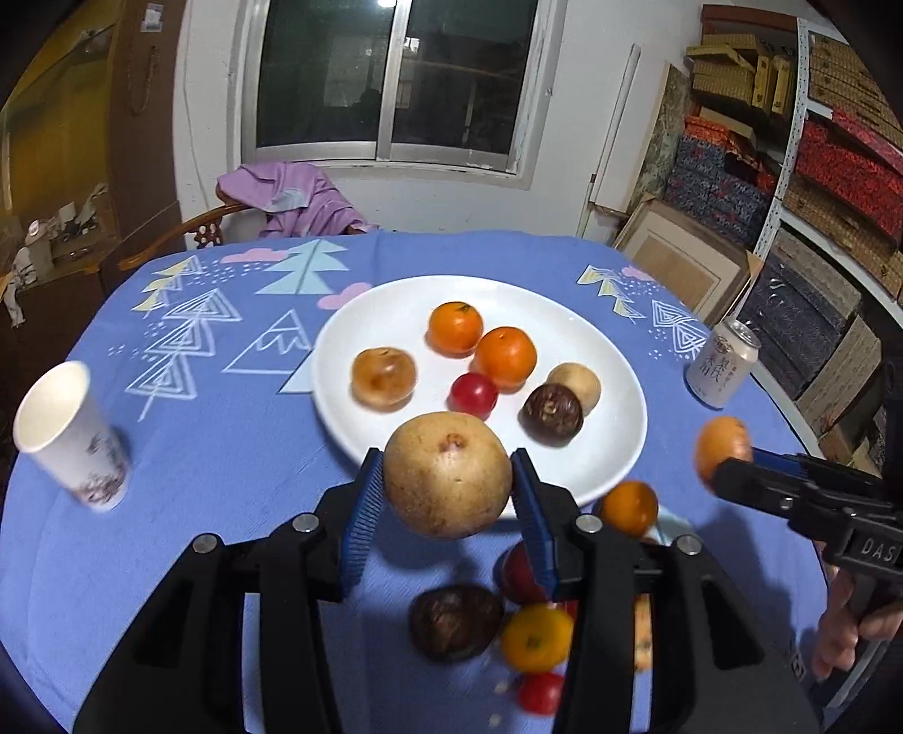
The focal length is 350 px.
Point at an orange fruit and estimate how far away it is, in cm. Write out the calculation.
Pixel: (506, 353)
Endpoints: (481, 338), (530, 373)
Apparent size = sqrt((530 - 481)^2 + (373 - 338)^2) = 60 px
Actual size ≈ 4.5 cm
Distance = focal length * actual size / apparent size = 350 * 4.5 / 60 = 26.2 cm
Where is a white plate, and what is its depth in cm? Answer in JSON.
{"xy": [390, 314], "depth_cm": 30.8}
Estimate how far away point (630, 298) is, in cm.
45.7
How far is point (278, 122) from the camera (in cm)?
96.3
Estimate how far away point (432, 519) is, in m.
0.099
